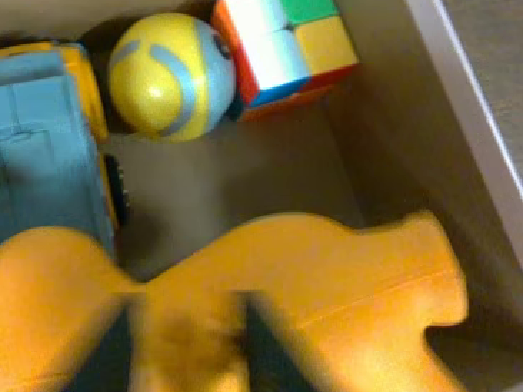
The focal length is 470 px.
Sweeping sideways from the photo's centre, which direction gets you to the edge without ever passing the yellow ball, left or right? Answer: Right.
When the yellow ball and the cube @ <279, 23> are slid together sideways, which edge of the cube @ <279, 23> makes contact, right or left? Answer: Left.
